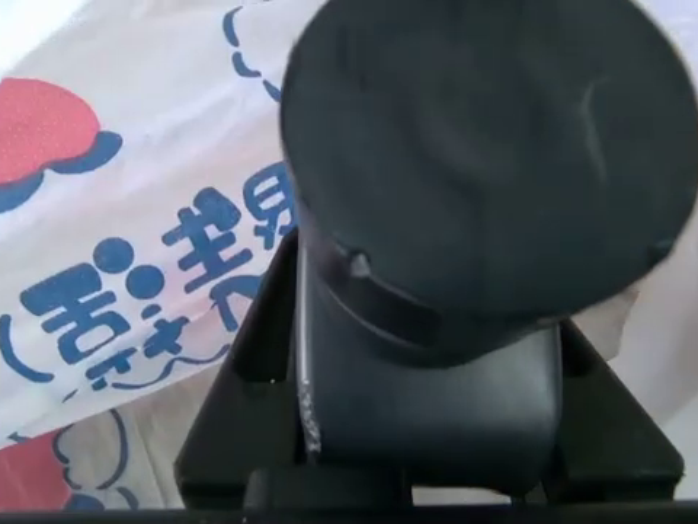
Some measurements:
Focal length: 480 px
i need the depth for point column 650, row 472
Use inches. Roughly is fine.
~3 in
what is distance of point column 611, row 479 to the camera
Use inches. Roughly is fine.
~3 in
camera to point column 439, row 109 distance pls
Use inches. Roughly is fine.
~2 in
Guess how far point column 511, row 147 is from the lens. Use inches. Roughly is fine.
~2 in
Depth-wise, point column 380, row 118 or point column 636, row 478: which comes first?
Point column 380, row 118
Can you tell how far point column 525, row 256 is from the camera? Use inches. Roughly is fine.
~2 in
